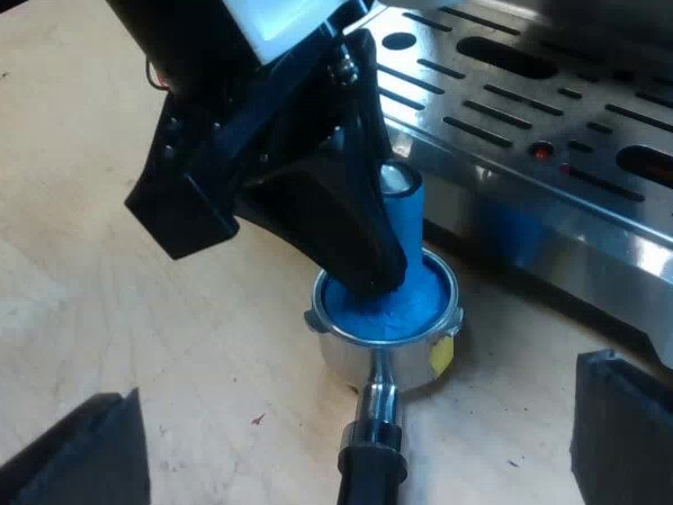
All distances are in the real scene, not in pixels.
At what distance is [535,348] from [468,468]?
64mm

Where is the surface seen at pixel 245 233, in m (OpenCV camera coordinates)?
(-0.049, -0.010, 0.370)

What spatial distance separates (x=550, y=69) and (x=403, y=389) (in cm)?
17.8

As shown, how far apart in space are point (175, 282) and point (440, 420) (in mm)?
154

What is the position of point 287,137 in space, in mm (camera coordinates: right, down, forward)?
(-15, -35, 211)

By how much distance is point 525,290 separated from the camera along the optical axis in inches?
12.48

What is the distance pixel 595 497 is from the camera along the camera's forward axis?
10.4 centimetres

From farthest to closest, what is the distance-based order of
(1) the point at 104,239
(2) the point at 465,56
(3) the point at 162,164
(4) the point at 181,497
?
(1) the point at 104,239 → (2) the point at 465,56 → (4) the point at 181,497 → (3) the point at 162,164

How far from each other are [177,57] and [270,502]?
166mm

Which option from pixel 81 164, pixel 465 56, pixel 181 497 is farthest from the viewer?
pixel 81 164

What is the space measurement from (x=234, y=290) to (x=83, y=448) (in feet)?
0.847

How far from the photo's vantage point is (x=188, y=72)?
0.654 feet

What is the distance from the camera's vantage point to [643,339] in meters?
0.278

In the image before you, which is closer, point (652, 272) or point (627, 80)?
point (652, 272)

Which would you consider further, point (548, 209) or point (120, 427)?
point (548, 209)

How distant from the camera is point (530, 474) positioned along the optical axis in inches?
10.13

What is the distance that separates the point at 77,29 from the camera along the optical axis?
1.833 feet

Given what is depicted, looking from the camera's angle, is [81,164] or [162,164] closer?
[162,164]

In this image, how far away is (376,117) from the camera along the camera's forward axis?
250mm

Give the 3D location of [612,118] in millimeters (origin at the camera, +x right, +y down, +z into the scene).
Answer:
(122, -59, 306)

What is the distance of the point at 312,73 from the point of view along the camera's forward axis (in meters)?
0.207

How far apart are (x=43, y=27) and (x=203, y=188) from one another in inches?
18.78

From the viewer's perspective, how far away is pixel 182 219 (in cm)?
17.5
